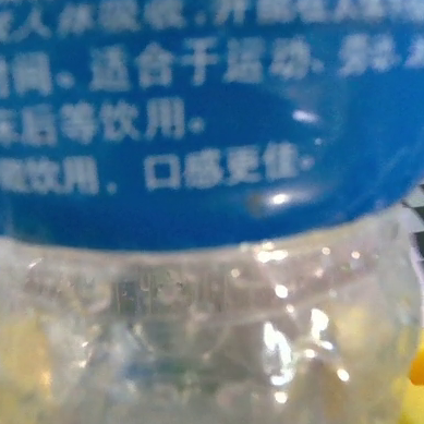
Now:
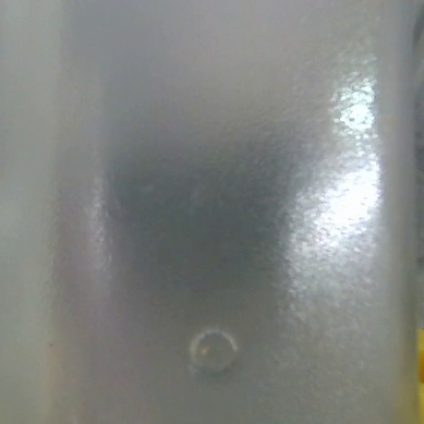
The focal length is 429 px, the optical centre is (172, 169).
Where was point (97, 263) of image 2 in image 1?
out of view
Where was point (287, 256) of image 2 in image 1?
out of view
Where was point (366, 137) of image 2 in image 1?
out of view
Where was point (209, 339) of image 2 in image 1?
out of view
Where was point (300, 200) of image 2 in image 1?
out of view
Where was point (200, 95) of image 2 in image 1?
out of view
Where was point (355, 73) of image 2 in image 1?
out of view
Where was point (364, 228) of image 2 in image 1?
out of view
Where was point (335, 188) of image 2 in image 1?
out of view
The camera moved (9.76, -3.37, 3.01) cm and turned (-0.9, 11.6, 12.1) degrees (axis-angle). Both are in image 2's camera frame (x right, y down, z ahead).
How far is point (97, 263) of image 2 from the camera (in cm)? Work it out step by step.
Same point in image 1: out of view, so can't triangulate
Depth ≈ 5.2 cm
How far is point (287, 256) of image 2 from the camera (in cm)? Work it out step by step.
Same point in image 1: out of view, so can't triangulate
Depth ≈ 5.3 cm
